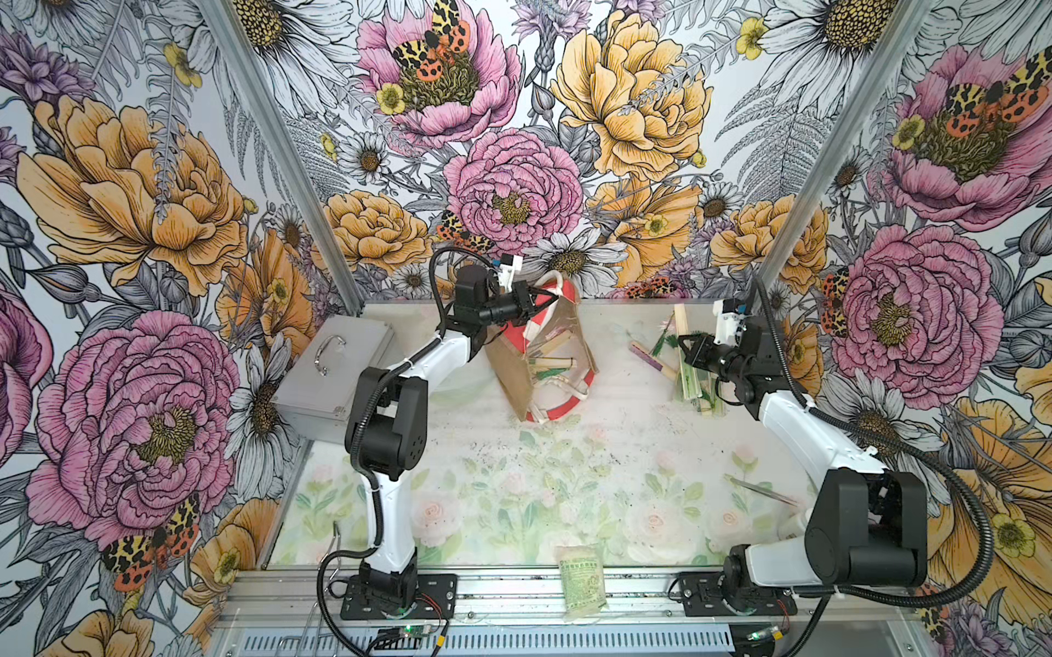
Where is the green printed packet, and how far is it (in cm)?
(582, 566), 76.3 cm
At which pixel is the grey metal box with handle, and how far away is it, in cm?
(314, 397), 85.9 cm
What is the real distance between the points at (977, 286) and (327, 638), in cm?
120.1
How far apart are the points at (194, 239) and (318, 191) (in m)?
0.366
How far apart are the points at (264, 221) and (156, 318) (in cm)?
32.5
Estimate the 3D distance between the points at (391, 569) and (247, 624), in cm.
33.1
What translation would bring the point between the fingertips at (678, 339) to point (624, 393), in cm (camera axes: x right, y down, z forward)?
-8.0, 13.7, 16.0
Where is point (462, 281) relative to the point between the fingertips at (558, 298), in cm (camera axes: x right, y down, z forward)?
-17.7, -1.6, -13.8
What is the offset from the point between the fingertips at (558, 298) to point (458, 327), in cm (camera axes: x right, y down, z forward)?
-18.6, 6.6, -13.2
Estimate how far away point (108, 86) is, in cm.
54.8
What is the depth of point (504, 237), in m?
1.105
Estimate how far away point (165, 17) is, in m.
0.632
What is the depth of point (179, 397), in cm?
65.8
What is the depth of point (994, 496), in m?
0.619
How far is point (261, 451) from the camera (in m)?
0.856
